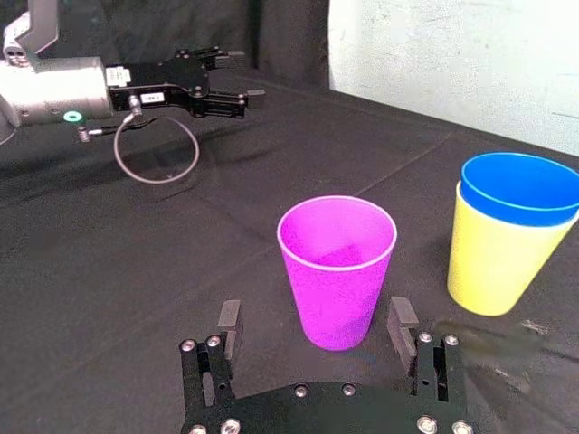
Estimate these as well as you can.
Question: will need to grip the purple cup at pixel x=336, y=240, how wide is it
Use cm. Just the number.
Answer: 6

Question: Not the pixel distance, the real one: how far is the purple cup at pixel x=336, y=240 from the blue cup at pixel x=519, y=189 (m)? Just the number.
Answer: 0.12

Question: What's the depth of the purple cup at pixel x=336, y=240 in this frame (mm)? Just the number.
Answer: 232

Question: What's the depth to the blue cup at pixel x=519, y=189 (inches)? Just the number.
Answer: 9

